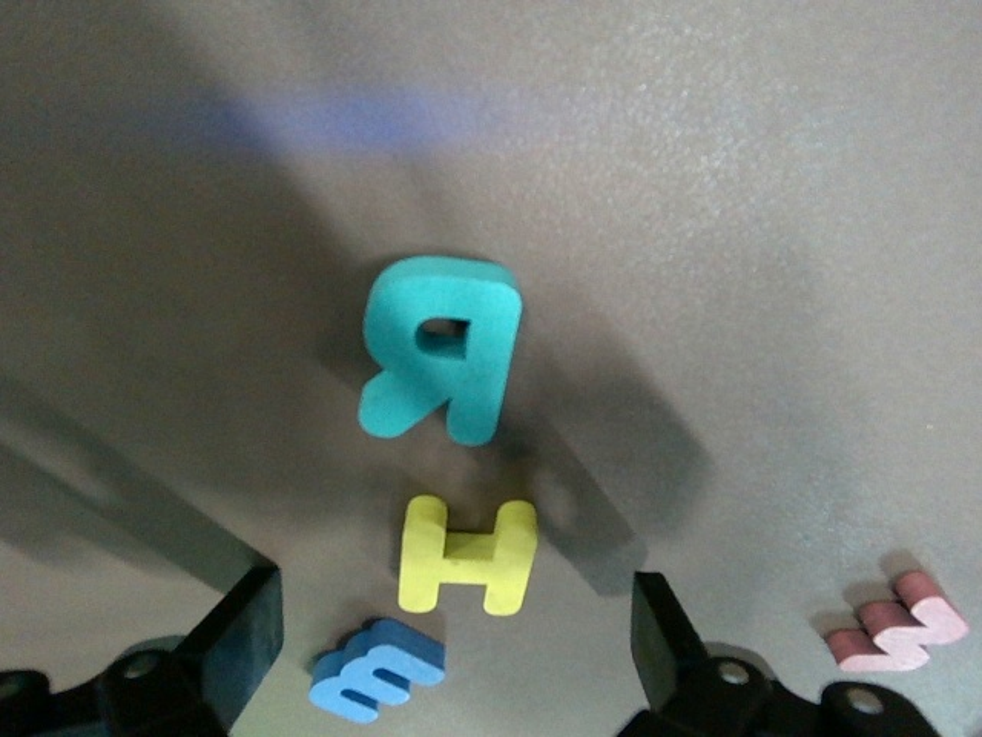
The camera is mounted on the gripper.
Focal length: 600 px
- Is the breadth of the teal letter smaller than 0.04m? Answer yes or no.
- Yes.
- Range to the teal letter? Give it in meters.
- About 0.103m.
